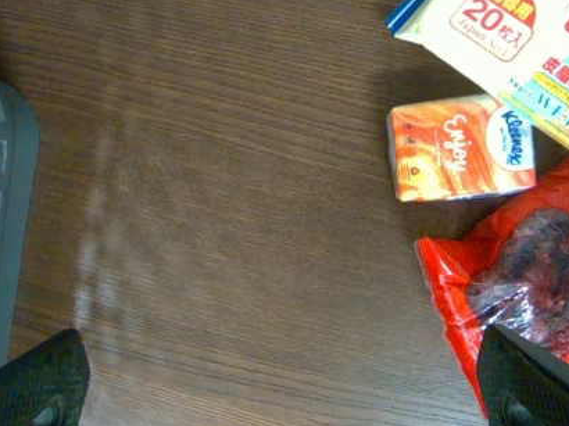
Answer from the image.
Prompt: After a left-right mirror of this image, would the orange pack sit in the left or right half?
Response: left

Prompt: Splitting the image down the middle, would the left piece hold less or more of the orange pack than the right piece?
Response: less

